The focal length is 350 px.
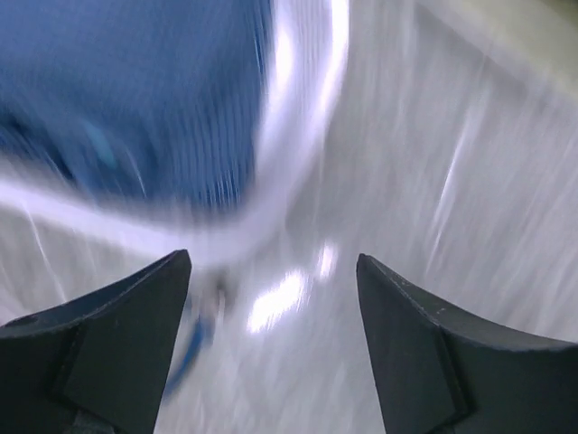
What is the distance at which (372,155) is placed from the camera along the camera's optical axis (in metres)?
0.34

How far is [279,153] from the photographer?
32.9cm

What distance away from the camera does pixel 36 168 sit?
26.8 centimetres

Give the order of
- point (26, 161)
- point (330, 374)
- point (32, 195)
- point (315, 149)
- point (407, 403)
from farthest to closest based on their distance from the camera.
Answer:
point (330, 374), point (315, 149), point (26, 161), point (32, 195), point (407, 403)

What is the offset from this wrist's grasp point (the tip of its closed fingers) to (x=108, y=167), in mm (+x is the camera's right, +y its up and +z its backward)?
(-131, 57, -120)

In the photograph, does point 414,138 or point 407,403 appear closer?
point 407,403

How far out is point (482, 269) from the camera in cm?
36.4

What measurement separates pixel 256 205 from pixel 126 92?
0.468 feet

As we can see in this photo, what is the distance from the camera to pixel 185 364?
1.170ft

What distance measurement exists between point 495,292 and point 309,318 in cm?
19.8

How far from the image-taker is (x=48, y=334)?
0.208 feet

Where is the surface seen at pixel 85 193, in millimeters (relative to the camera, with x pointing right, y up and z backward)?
(-151, 19, -262)

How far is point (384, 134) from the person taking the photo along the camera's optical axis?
0.33 m

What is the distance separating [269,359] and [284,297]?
6.9 cm

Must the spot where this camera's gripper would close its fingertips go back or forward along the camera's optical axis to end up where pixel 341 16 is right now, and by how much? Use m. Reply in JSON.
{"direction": "forward", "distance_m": 0.084}

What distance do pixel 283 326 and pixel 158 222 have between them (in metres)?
0.17

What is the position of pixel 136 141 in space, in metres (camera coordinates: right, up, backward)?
(-0.116, 0.060, -0.271)

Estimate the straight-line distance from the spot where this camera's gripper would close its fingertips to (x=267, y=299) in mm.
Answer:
213

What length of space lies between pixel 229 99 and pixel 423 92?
0.18 meters

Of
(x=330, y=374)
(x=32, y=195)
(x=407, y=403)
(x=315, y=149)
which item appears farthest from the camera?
(x=330, y=374)

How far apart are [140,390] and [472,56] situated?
37.4 cm

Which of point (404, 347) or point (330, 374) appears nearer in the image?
point (404, 347)

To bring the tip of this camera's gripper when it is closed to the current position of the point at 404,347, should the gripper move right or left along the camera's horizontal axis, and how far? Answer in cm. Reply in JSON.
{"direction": "right", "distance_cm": 3.6}

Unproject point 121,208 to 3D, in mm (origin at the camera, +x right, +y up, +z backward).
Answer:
(-125, 8, -265)

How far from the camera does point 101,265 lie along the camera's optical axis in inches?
13.15

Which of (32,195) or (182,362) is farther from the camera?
(182,362)

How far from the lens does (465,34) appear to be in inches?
12.81
